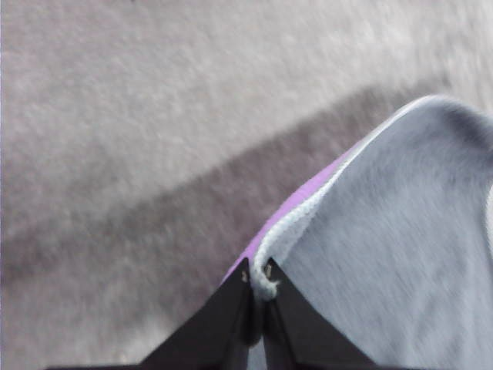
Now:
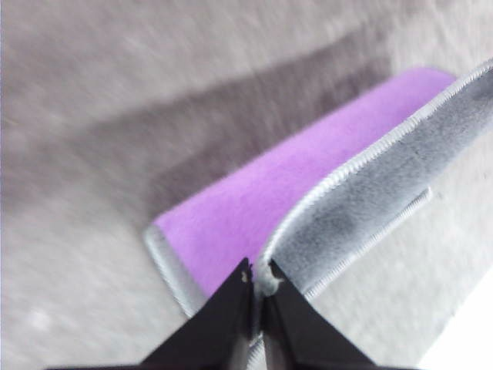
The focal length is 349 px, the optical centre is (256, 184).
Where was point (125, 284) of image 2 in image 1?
out of view
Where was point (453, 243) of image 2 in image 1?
out of view
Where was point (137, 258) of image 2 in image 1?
out of view
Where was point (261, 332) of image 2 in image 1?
on the gripper
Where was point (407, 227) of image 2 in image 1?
out of view
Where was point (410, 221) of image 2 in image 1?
out of view
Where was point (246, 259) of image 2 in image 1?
on the gripper
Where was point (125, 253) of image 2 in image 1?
out of view
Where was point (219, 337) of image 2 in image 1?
on the gripper
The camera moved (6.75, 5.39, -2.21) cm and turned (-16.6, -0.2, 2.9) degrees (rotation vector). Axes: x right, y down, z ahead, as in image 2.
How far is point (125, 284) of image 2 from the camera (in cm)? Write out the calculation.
Match in image 1: out of view, so can't triangulate
Depth by eye ≈ 19.2 cm
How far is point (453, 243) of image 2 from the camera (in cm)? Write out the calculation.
Match in image 1: out of view, so can't triangulate
Depth by eye ≈ 37.6 cm
